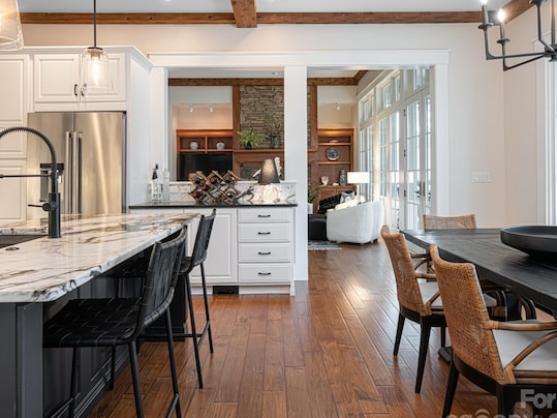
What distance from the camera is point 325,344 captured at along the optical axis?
9.71 ft

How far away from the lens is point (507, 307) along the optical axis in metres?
2.68

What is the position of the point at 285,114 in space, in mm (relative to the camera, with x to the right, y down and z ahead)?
(83, -1045, 4839)

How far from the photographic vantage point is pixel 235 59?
4755 mm

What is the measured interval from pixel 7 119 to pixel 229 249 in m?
2.42

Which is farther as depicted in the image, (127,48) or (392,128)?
(392,128)

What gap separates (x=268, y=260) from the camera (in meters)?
4.32

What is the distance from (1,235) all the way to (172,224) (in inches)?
32.5

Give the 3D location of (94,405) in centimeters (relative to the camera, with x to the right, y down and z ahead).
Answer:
(-87, 93, 214)

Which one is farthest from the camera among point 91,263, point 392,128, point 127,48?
point 392,128

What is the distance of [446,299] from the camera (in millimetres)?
1738

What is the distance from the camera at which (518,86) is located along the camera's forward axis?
4335 mm

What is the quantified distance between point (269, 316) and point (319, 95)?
8.32 meters

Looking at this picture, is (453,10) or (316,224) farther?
(316,224)

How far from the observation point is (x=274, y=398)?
222cm

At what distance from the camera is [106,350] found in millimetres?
2371

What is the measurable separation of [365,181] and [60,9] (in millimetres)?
6437

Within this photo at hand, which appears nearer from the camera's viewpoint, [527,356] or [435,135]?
[527,356]

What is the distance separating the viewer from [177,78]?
9.84 m

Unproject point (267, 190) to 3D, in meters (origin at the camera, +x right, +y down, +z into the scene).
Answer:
(-0.12, -0.20, 4.89)

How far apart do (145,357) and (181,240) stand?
144 centimetres

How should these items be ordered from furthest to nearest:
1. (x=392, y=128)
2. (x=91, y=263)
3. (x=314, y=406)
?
(x=392, y=128) > (x=314, y=406) > (x=91, y=263)

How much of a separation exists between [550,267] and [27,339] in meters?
1.93
